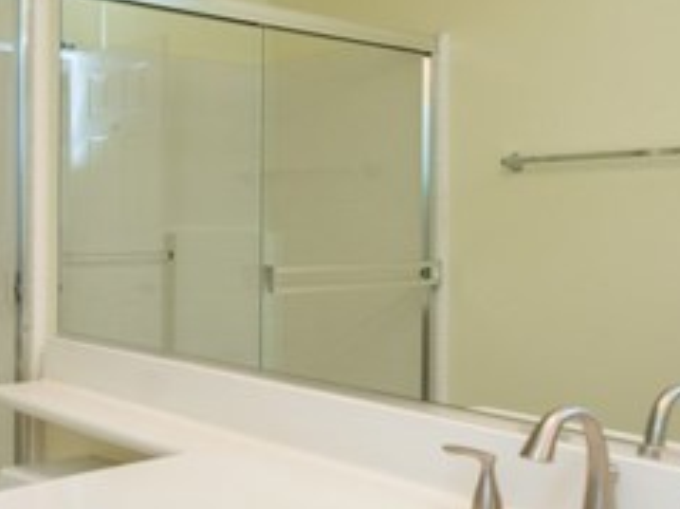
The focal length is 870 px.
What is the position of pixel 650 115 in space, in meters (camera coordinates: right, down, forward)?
(0.36, -0.17, 1.16)

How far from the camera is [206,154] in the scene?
179 cm

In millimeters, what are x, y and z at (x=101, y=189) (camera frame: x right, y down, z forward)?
(-562, -153, 1971)

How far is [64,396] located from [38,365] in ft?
0.91

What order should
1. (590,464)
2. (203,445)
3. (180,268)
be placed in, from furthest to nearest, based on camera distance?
(180,268), (203,445), (590,464)

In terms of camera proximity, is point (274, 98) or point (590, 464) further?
point (274, 98)

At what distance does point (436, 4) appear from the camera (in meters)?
1.33

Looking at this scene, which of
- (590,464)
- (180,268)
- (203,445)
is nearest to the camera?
(590,464)

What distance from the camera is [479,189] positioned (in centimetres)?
132

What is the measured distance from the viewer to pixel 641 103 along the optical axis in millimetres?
1163

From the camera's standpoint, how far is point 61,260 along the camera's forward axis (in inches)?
79.6

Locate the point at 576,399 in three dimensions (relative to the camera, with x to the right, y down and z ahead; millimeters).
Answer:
(287, 183, 1218)

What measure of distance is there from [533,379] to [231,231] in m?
0.70

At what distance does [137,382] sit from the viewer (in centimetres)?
175

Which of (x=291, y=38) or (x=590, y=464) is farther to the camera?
(x=291, y=38)

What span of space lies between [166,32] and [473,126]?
2.68ft

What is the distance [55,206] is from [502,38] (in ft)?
3.92

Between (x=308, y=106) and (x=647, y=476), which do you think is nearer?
(x=647, y=476)

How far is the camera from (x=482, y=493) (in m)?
1.13

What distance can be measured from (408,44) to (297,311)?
0.49m

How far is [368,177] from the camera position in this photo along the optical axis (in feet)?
4.82

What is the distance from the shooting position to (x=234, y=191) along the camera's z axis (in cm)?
173

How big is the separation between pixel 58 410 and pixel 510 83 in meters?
1.06
